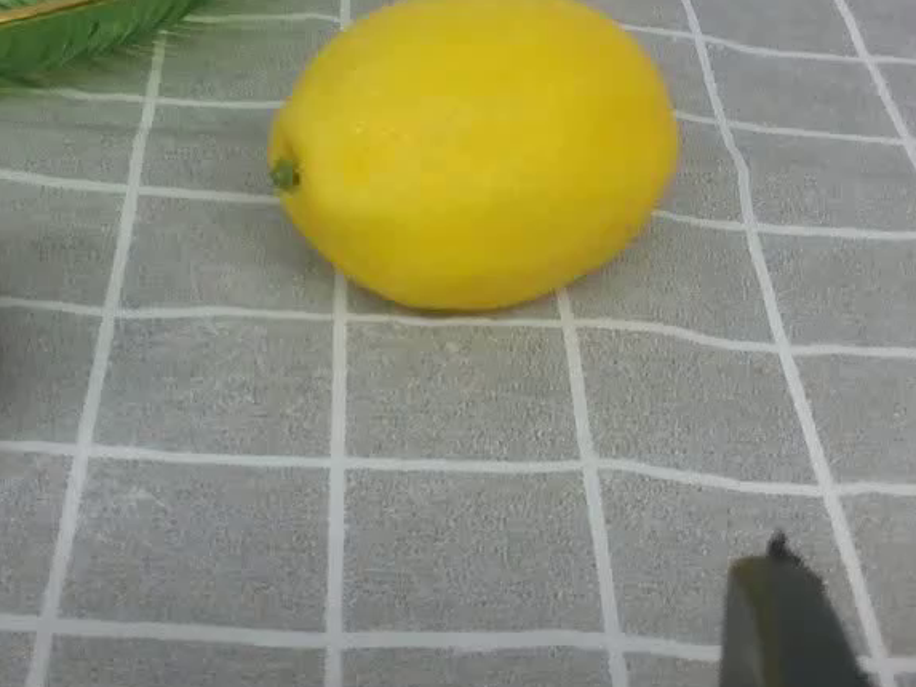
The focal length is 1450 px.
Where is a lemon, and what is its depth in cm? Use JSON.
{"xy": [473, 144], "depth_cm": 27.3}
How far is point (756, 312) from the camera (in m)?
0.326
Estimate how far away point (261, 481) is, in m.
0.277
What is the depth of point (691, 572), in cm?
27.1
